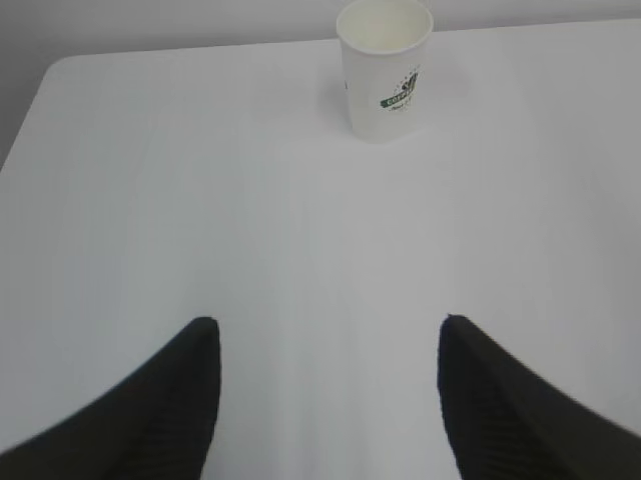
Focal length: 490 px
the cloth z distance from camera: Cloth not visible
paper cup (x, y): (386, 68)
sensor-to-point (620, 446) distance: 6.9cm
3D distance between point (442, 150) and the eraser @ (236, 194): Not in frame
